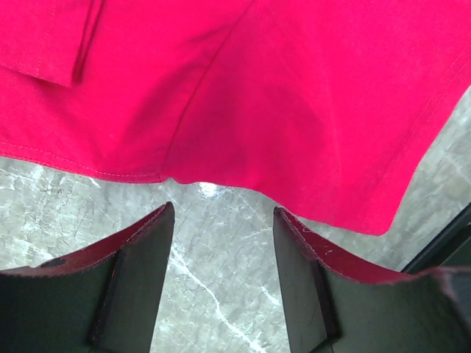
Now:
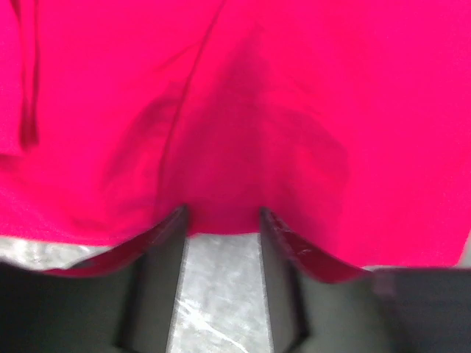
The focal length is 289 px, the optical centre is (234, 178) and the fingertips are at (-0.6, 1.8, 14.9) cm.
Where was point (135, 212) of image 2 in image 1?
[148, 156]
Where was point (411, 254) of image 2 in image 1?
[356, 221]
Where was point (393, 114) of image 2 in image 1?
[355, 108]
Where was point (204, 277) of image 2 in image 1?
[194, 224]
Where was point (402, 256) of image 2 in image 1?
[350, 222]
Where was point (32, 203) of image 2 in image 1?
[65, 133]
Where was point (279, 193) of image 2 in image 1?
[265, 156]
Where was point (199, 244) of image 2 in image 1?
[195, 192]
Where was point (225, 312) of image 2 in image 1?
[205, 259]
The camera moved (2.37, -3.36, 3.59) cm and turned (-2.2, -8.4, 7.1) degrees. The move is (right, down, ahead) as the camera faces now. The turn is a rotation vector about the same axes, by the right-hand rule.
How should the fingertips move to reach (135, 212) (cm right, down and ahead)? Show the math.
In image 1: (148, 156)
Lens distortion: small
With the camera's turn undone = (148, 156) rotated by (2.2, 8.4, -7.1) degrees = (190, 154)
Disparity in y = 154 - 212 = -58 px
Pixels from centre = 154 - 178 = -24 px
Depth = (focal length · move down - pixels from centre · move ahead) / disparity = (289 · (-3.36) - (-24) · 3.59) / (-58) = (-971.04 - (-86.16)) / (-58) = -884.88 / (-58) = 15.3 cm
Right of the camera = (x - centre x) · depth / focal length = (135 - 234) · 15.3 / 289 = -5.2 cm
Down from the camera = (y - centre y) · depth / focal length = (212 - 178) · 15.3 / 289 = 1.8 cm
Offset = (right, down, depth) - fingertips = (-5.2, 1.8, 15.3) - (-0.6, 1.8, 14.9) = (-4.6, 0.0, 0.4) cm
Would closing now pinch that exact spot? maybe
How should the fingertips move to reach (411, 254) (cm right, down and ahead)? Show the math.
In image 1: (356, 221)
Lens distortion: small
With the camera's turn undone = (356, 221) rotated by (2.2, 8.4, -7.1) degrees = (413, 193)
Disparity in y = 193 - 254 = -61 px
Pixels from centre = 193 - 178 = 15 px
Depth = (focal length · move down - pixels from centre · move ahead) / disparity = (289 · (-3.36) - 15 · 3.59) / (-61) = (-971.04 - 53.85) / (-61) = -1024.89 / (-61) = 16.8 cm
Right of the camera = (x - centre x) · depth / focal length = (411 - 234) · 16.8 / 289 = 10.3 cm
Down from the camera = (y - centre y) · depth / focal length = (254 - 178) · 16.8 / 289 = 4.4 cm
Offset = (right, down, depth) - fingertips = (10.3, 4.4, 16.8) - (-0.6, 1.8, 14.9) = (10.9, 2.6, 1.9) cm
Would closing now pinch that exact spot? no
